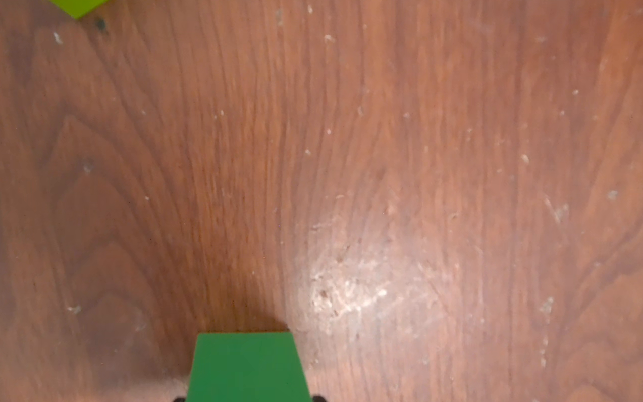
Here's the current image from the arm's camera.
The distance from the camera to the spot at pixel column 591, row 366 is 5.9 in.
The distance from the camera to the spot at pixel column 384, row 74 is 4.2 in.
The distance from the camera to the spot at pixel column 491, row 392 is 5.6 in.
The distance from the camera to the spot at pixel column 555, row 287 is 5.4 in.
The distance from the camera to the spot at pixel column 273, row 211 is 4.1 in.
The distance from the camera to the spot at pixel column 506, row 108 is 4.7 in.
